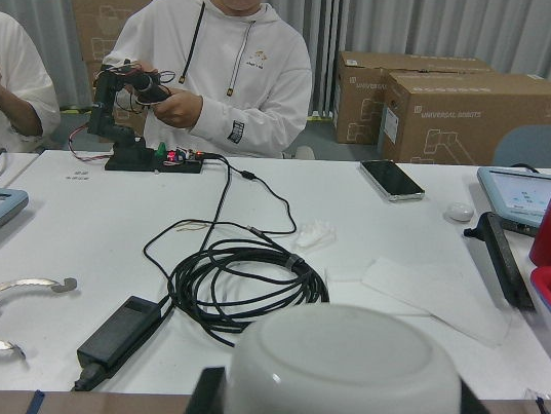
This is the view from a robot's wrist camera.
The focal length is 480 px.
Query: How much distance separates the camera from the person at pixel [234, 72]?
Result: It's roughly 1.31m from the lens.
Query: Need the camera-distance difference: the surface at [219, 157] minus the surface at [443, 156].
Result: Something like -1.55m.
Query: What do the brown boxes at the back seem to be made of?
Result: Cardboard
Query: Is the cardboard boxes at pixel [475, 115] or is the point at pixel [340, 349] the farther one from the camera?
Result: The more distant is the cardboard boxes.
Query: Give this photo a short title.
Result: Working on a small robot arm
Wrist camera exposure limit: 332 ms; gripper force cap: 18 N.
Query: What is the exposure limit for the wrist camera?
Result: 332 ms
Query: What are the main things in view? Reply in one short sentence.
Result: A white table holds a small black robot arm, a coiled black cable with a power adapter, and a phone, with people and boxes behind it.
